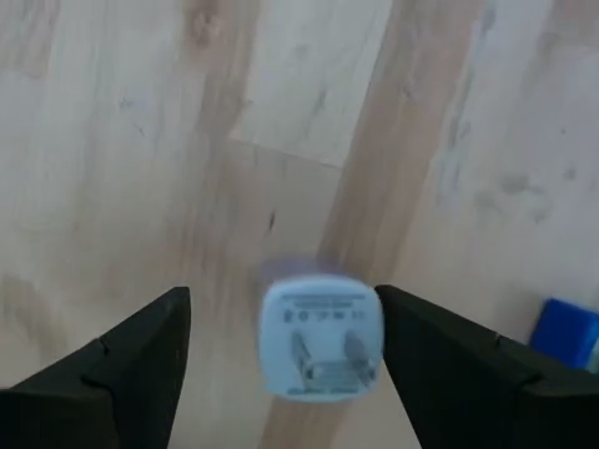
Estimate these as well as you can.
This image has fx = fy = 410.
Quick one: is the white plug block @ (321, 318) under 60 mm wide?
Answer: yep
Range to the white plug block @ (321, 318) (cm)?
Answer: 9 cm
